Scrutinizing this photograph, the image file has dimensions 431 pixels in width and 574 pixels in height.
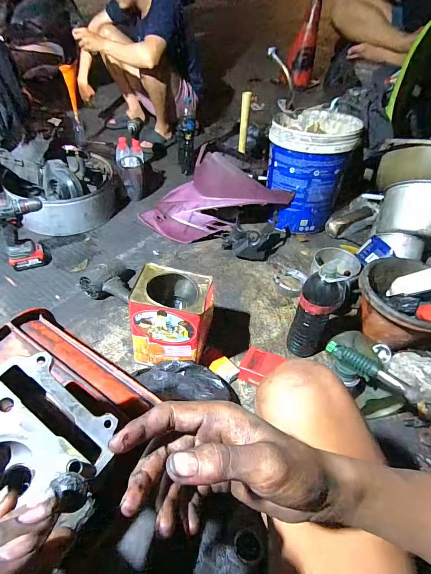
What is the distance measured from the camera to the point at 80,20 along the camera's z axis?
76.43 inches

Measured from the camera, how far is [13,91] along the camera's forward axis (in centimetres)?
131.1

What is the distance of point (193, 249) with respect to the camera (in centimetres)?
122.1

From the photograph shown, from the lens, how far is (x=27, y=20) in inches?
64.58

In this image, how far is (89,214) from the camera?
1.25 meters

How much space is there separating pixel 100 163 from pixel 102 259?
48.4cm

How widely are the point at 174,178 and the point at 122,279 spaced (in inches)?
31.46

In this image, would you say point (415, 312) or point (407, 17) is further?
point (407, 17)

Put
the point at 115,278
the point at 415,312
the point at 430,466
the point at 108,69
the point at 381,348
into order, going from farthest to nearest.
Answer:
the point at 108,69, the point at 115,278, the point at 381,348, the point at 415,312, the point at 430,466

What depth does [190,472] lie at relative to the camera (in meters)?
0.16

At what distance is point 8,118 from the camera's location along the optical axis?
4.234ft

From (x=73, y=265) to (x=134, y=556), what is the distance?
3.088ft

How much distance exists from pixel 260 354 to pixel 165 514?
62.7 centimetres

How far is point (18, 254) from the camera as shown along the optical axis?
1.03 m

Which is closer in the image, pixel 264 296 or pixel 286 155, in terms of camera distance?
pixel 264 296

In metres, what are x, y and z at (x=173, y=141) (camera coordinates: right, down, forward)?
(-0.241, -0.786, 1.801)

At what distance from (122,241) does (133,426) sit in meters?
1.13

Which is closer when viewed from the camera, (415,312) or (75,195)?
(415,312)

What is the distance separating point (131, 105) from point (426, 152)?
1.62 m

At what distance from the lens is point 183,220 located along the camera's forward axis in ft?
4.05

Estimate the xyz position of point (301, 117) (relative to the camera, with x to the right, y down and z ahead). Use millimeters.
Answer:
(323, -643, 1322)

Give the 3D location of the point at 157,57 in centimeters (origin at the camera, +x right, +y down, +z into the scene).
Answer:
(-26.8, -101.9, 151.3)

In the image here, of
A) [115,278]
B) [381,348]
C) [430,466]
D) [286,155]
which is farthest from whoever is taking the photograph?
[286,155]
